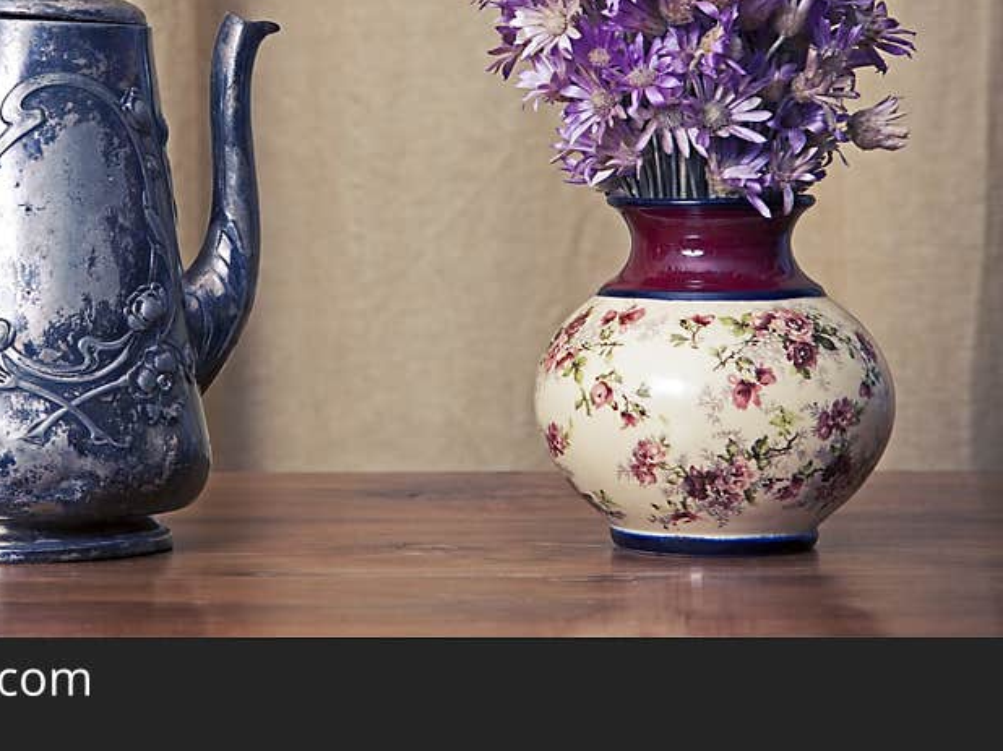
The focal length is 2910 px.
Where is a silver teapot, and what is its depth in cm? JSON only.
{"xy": [26, 268], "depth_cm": 100.5}
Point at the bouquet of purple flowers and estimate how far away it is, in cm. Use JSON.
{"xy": [695, 38], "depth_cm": 100.6}
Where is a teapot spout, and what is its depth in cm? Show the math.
Position in the image: (231, 206)
Opposite edges: (205, 388), (241, 18)
Size in the image = sqrt((241 - 205)^2 + (388 - 18)^2) = 372 px
Physical size: about 13.8 cm
Depth = focal length * physical size / size in the image = 2910 * 13.8 / 372 = 108.0 cm
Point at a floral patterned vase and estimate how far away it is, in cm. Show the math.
Position in the image: (713, 388)
Opposite edges: (661, 203), (758, 550)
Size in the image = sqrt((758 - 661)^2 + (550 - 203)^2) = 360 px
Physical size: about 12.6 cm
Depth = focal length * physical size / size in the image = 2910 * 12.6 / 360 = 101.8 cm
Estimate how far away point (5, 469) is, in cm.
99.3
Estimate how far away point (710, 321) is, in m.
1.011
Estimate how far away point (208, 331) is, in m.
1.065
